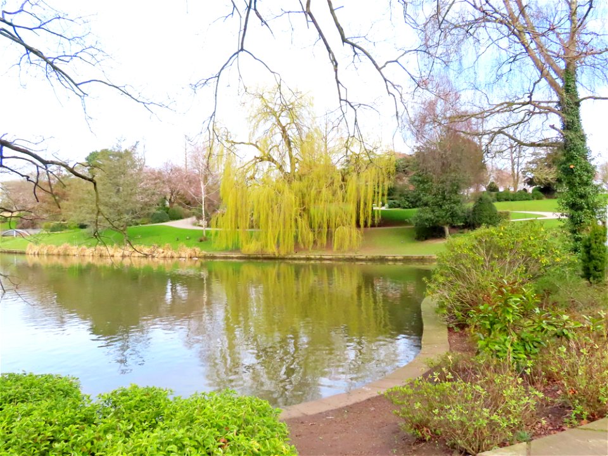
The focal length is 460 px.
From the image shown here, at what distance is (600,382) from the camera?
3.30m

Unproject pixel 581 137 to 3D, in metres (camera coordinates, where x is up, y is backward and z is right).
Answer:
(2.19, -11.02, 6.68)

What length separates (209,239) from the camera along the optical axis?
1304 inches

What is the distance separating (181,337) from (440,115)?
6.56 m

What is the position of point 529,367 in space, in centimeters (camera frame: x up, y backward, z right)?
(-131, -429, 211)

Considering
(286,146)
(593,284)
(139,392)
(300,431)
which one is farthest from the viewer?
(286,146)

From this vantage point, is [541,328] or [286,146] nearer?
[541,328]

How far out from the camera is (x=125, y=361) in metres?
7.95

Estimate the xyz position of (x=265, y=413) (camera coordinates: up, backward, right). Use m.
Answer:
(-1.02, -2.51, -0.21)

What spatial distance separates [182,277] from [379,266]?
30.6 ft

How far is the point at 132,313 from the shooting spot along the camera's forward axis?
12180 mm

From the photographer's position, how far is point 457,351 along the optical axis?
6.34m

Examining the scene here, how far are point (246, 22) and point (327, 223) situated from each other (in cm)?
2168

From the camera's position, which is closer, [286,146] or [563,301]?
[563,301]

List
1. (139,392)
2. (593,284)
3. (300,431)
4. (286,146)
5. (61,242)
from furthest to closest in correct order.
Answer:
(61,242)
(286,146)
(593,284)
(300,431)
(139,392)

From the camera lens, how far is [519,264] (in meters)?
7.68

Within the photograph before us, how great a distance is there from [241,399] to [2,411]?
4.61 ft

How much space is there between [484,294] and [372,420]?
10.3 ft

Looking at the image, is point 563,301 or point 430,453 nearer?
point 430,453

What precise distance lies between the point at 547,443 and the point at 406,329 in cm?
681

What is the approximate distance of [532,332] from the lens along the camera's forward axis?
476 centimetres

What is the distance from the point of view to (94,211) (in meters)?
5.29

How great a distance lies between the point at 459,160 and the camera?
60.5 ft
